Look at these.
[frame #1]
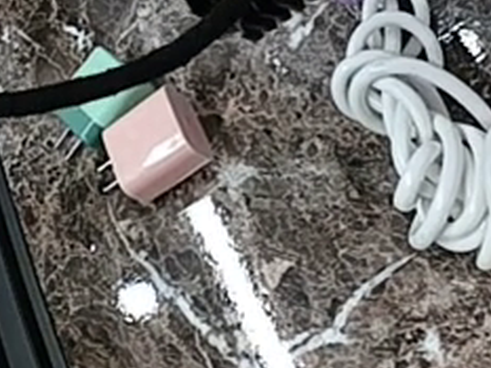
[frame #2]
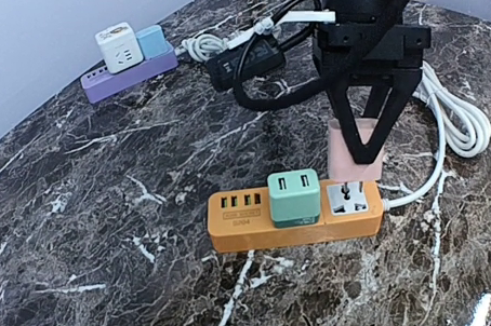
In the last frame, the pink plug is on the right.
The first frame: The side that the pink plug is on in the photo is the left.
